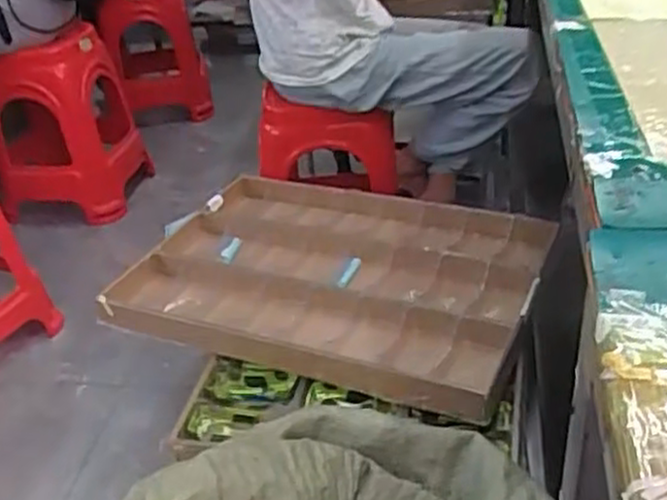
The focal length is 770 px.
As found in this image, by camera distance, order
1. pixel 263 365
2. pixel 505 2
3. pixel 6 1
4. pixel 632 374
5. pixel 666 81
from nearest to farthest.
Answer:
pixel 632 374
pixel 666 81
pixel 263 365
pixel 6 1
pixel 505 2

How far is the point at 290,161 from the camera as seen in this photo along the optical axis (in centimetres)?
170.1

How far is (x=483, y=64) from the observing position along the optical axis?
4.901 feet

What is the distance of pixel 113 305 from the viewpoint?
1.207 metres

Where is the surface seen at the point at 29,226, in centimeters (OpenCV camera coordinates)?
(-84.3, -6.3, 214.2)

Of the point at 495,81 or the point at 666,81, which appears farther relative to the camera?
the point at 495,81

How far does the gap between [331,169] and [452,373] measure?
3.813ft

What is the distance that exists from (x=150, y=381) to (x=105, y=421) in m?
0.119

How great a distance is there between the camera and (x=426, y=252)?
1.291 metres

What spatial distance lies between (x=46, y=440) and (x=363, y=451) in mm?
888

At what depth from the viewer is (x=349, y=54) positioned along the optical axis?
1489 millimetres

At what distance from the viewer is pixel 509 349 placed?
3.543 feet

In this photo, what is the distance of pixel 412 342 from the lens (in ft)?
3.739

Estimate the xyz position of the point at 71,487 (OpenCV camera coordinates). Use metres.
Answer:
(-0.464, 0.421, 1.339)

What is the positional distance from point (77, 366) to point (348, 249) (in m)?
0.683

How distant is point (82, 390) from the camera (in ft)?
5.131

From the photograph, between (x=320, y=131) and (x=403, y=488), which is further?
(x=320, y=131)

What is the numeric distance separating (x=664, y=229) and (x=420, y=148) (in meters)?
1.290

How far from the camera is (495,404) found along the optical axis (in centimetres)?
101.0

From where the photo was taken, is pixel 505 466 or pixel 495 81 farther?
pixel 495 81

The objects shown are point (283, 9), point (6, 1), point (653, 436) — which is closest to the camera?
point (653, 436)

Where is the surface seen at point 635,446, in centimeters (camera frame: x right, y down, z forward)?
(12.0, 7.8, 29.8)

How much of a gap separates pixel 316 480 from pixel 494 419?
37.3cm
